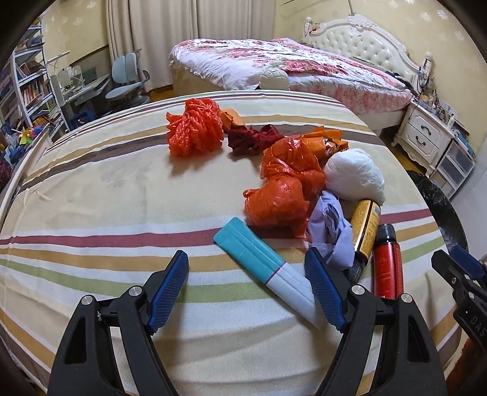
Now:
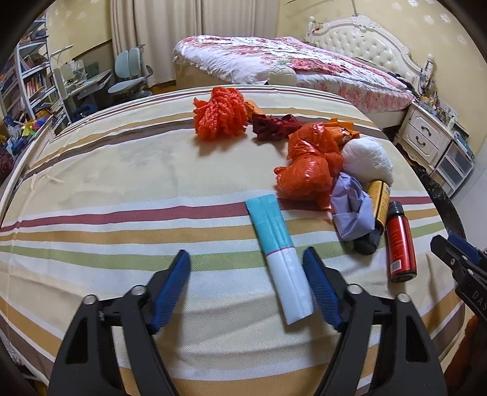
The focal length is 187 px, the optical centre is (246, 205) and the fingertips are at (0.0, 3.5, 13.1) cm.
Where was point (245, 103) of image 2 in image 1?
[223, 113]
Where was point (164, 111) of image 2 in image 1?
[146, 124]
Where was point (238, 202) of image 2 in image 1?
[204, 229]
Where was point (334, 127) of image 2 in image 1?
[317, 138]
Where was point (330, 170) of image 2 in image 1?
[305, 193]
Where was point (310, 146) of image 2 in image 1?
[285, 165]
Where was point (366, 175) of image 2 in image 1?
[352, 193]
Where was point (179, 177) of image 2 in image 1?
[149, 200]
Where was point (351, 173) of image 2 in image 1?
[335, 192]
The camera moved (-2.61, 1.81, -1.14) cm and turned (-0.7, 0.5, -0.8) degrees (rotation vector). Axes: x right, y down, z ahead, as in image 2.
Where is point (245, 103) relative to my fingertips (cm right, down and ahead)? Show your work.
Match in image 1: (223, 113)
Lens distortion: too large to triangulate
Depth by eye ~ 22.0 cm
Right of the camera ~ -0.1 cm
Down from the camera ~ -13.4 cm
From the fingertips = (right, down, depth) - fingertips = (-0.1, -13.4, 22.0) - (0.0, 3.5, 13.1) = (-0.1, -16.9, 8.9) cm
Between the fingers? no
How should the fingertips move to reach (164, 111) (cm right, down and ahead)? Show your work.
Match in image 1: (146, 124)
Lens distortion: too large to triangulate
Depth by eye ~ 25.3 cm
Right of the camera ~ -13.1 cm
Down from the camera ~ -15.0 cm
From the fingertips = (right, down, depth) - fingertips = (-13.1, -15.0, 25.3) - (0.0, 3.5, 13.1) = (-13.1, -18.5, 12.2) cm
Between the fingers? no
